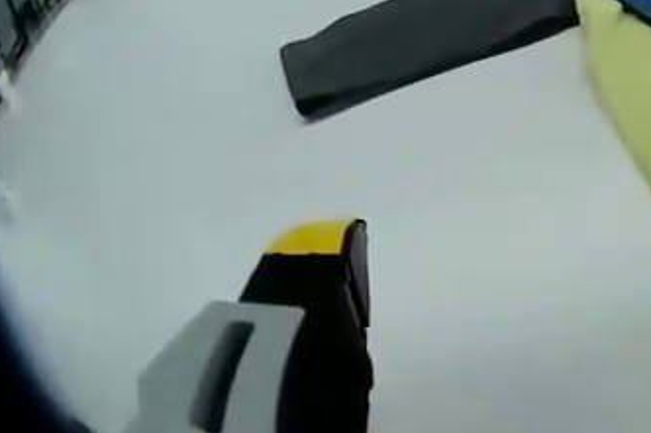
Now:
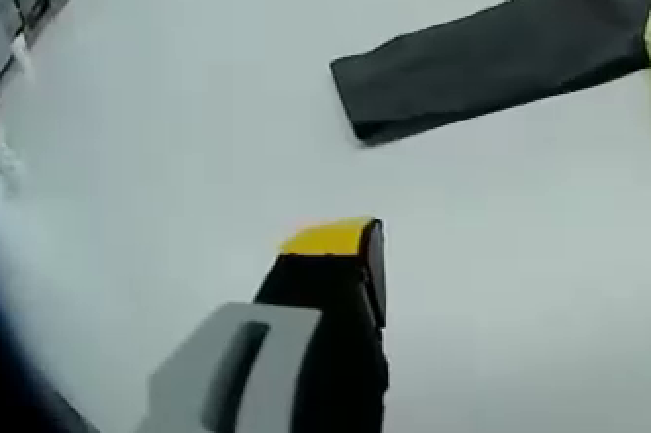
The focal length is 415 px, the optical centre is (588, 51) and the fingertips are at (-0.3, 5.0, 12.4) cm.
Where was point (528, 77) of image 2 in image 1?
[460, 43]
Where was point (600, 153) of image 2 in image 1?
[527, 110]
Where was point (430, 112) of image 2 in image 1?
[367, 83]
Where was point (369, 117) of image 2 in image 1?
[311, 93]
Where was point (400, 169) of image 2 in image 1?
[340, 139]
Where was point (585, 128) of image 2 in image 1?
[516, 88]
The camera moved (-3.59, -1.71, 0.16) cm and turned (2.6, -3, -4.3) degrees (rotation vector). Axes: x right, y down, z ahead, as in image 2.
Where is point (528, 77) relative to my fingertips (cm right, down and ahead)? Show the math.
Match in image 1: (460, 43)
Lens distortion: too large to triangulate
Depth by eye ≈ 30.0 cm
Right of the camera = (x − centre x) × depth / focal length = (528 − 588) × 30.0 / 415 = -4.3 cm
Down from the camera = (y − centre y) × depth / focal length = (77 − 51) × 30.0 / 415 = 1.9 cm
From the fingertips = (right, down, depth) − fingertips = (-4.3, 1.9, 30.0) − (-0.3, 5.0, 12.4) = (-4.0, -3.1, 17.6) cm
Is that point where the fingertips would close? no
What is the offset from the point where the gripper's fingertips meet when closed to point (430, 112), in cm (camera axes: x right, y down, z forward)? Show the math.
Match in image 1: (367, 83)
Lens distortion: too large to triangulate
Depth by eye ≈ 26.8 cm
Right of the camera ≈ -10.8 cm
Down from the camera ≈ 4.2 cm
From the fingertips = (right, down, depth) − fingertips = (-10.8, 4.2, 26.8) − (-0.3, 5.0, 12.4) = (-10.5, -0.8, 14.4) cm
Is that point where the fingertips would close? no
